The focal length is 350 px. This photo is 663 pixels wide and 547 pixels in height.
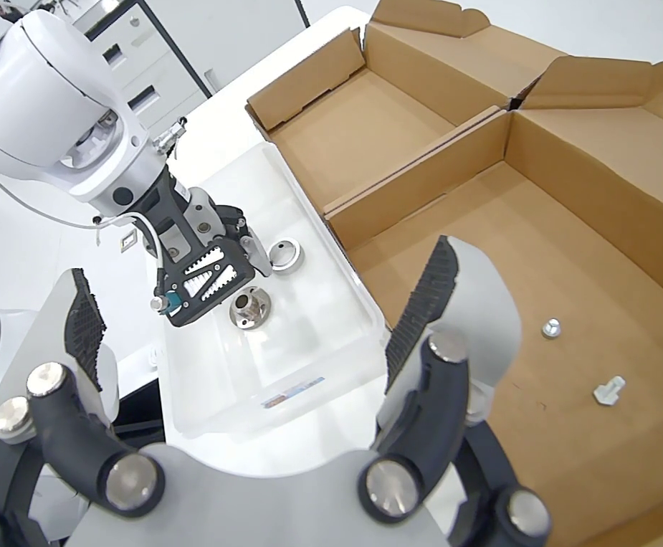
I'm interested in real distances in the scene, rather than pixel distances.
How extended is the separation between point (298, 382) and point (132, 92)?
3.356ft

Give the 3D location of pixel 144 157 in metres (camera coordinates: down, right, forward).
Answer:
(-0.088, -0.143, 0.236)

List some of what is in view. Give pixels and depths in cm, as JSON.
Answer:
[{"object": "tray", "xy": [325, 378], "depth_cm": 31.2}]

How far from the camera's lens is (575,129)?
1.105 ft

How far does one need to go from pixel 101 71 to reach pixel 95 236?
85.86 inches

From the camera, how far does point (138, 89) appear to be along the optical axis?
888 millimetres

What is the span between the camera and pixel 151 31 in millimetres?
799

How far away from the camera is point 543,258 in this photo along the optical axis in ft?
1.137

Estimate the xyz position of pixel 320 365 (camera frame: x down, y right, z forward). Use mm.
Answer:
(74, -12, 283)

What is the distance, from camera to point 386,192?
14.70 inches

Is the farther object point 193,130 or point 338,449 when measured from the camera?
point 193,130

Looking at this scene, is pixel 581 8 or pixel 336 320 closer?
pixel 336 320

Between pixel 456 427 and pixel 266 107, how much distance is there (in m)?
0.591

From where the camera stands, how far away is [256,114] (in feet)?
1.823

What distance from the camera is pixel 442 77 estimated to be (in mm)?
436

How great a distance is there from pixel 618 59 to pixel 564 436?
37.6 centimetres

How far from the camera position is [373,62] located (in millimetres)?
553

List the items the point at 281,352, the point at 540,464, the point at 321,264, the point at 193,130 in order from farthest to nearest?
the point at 193,130
the point at 321,264
the point at 281,352
the point at 540,464
